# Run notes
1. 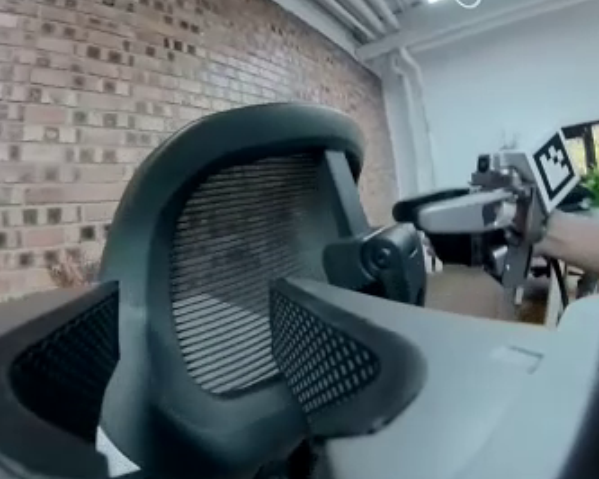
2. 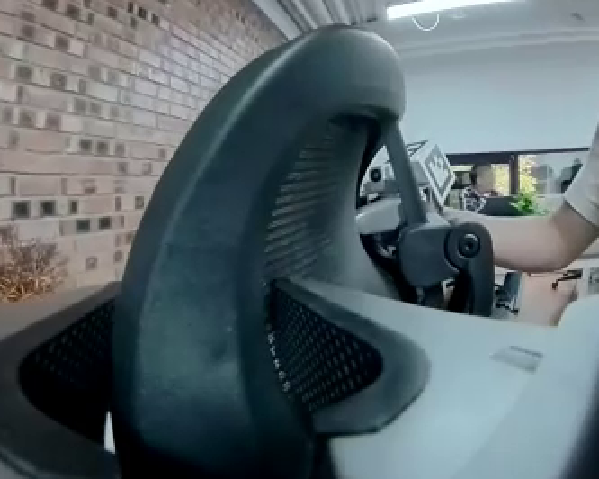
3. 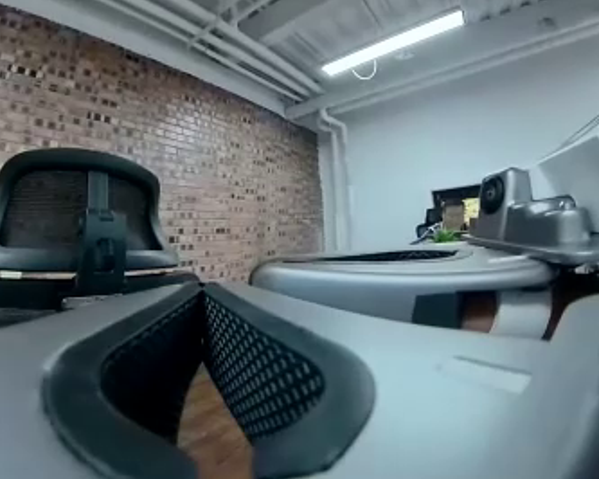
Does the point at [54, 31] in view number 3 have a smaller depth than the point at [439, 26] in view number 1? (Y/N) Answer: Y
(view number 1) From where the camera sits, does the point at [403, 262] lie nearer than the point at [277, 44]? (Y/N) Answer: Y
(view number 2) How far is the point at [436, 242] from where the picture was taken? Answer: 26 cm
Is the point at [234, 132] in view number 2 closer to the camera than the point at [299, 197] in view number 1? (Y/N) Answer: Y
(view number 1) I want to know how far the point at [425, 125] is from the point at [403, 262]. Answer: 328 cm
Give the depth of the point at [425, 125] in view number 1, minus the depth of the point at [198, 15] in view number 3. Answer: 156 cm
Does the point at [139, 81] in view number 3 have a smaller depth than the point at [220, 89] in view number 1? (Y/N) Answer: N
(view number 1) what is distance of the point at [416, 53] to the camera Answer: 278 cm
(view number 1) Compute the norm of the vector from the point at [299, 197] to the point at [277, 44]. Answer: 168 cm
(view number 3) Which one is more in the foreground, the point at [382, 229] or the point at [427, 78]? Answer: the point at [427, 78]
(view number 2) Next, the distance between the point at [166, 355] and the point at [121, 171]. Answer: 87 cm
